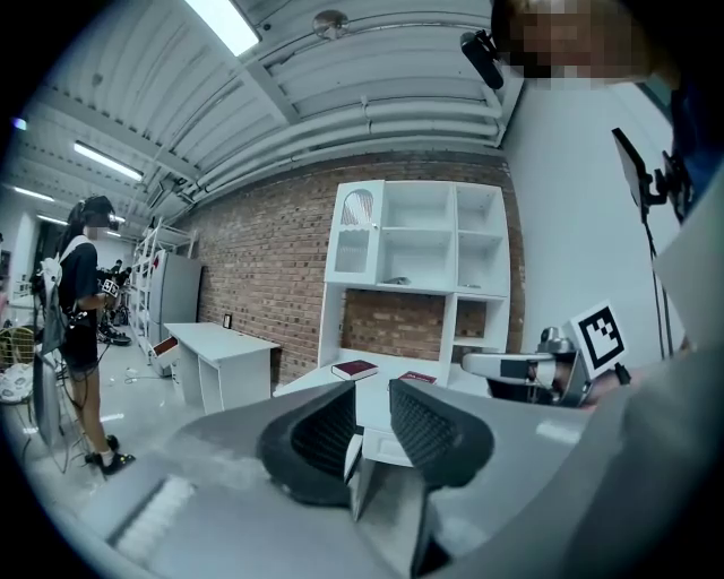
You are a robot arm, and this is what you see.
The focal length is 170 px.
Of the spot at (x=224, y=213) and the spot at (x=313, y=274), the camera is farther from the spot at (x=224, y=213).
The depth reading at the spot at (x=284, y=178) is 1.54 metres.
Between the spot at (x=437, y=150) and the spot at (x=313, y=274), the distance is 1.50 metres.
